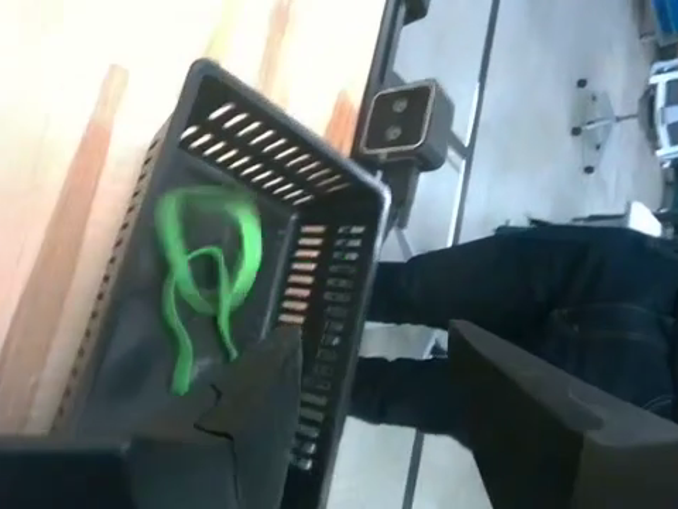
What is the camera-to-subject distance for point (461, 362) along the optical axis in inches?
3.75

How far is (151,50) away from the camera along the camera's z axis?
0.196 metres

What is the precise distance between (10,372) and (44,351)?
0.039ft

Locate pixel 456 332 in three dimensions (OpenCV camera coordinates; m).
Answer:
(0.026, 0.017, 0.100)

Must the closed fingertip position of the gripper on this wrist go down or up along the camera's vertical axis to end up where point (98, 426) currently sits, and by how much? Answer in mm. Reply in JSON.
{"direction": "down", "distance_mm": 47}

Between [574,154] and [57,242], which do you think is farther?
[574,154]

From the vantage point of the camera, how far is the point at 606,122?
3.361 metres

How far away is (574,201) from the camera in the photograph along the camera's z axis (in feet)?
10.203

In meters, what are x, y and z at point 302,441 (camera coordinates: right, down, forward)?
(-0.016, 0.085, 0.207)

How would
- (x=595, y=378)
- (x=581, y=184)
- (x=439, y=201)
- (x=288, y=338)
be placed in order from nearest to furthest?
(x=288, y=338), (x=595, y=378), (x=439, y=201), (x=581, y=184)

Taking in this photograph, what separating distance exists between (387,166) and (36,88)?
0.574 ft

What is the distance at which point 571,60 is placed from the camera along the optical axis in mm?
3078

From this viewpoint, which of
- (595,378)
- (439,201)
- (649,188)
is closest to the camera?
(595,378)

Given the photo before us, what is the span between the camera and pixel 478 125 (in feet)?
7.070

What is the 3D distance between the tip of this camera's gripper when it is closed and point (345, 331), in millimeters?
105

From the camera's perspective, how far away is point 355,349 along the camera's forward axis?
21.0 cm

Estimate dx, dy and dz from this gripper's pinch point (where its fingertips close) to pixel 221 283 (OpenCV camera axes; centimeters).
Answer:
(-6.4, -0.7, 10.2)

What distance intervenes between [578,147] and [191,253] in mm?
3530

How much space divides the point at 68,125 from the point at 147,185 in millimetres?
59

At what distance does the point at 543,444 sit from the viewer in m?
0.067

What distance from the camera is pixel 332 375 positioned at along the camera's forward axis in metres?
0.210

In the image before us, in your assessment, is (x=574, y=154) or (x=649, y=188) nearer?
(x=574, y=154)

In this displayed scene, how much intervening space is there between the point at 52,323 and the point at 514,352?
0.162m

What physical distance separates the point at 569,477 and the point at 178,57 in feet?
0.698

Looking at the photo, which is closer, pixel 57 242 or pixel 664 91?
pixel 57 242

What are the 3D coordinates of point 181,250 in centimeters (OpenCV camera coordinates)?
(-6.8, -0.2, 19.6)

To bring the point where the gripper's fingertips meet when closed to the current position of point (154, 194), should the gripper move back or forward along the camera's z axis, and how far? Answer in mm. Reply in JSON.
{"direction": "forward", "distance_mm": 34}
